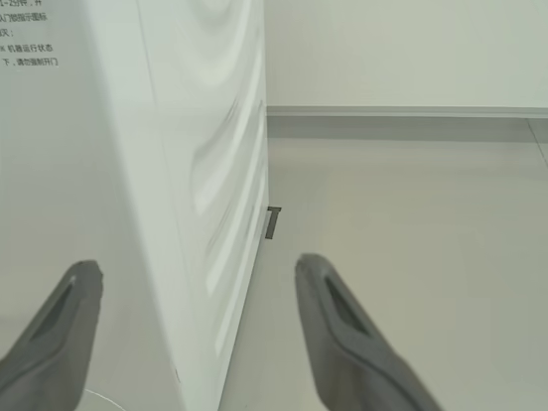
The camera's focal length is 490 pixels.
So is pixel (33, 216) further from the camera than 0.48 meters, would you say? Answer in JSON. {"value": false}
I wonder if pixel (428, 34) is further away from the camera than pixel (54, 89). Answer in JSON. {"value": true}
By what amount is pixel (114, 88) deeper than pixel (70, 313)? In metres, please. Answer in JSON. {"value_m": 0.147}
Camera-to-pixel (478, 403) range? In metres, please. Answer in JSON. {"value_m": 0.550}
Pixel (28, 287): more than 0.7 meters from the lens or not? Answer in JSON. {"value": false}
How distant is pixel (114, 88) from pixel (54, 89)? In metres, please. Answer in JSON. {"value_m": 0.029}
